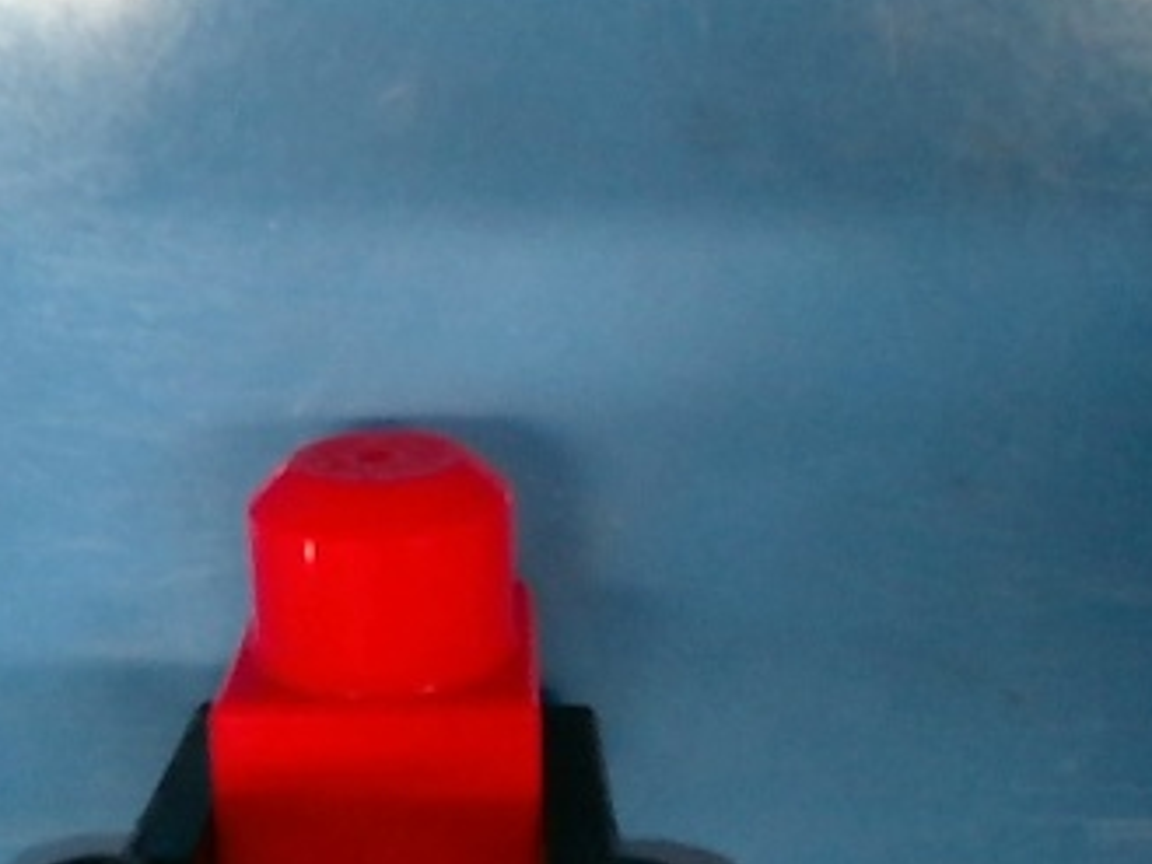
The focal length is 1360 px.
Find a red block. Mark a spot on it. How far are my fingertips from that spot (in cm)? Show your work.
Where the fingertips would meet: at (391, 839), depth ≈ 16.4 cm
Red block: at (376, 722), depth ≈ 12.6 cm
Forward = object depth − fingertip depth = 12.6 − 16.4 = -3.8 cm
Right of the fingertips ≈ 0.1 cm
Down from the fingertips ≈ -2.5 cm
Distance = √(forward² + right² + down²) = √((-3.8)² + 0.1² + (-2.5)²) = 4.5 cm
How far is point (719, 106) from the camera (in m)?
0.145
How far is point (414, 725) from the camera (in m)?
0.126
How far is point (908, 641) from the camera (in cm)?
15.9
